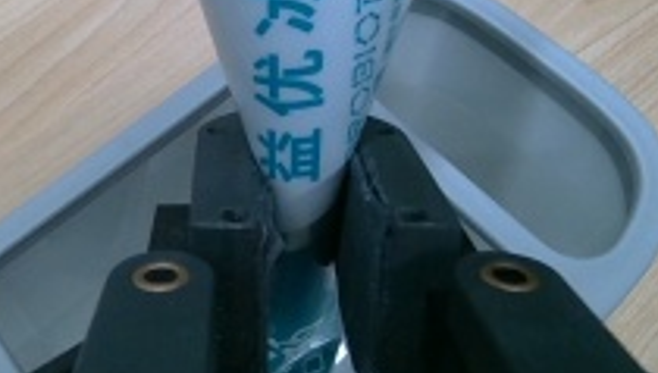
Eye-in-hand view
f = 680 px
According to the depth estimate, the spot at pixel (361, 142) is 10 cm from the camera.
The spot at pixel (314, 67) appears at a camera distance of 8 cm.
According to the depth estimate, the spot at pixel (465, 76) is 15 cm from the camera.
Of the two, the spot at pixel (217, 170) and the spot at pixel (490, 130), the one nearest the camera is the spot at pixel (217, 170).
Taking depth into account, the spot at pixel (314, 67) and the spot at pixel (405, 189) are 2 cm apart.
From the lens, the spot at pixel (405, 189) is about 9 cm away.
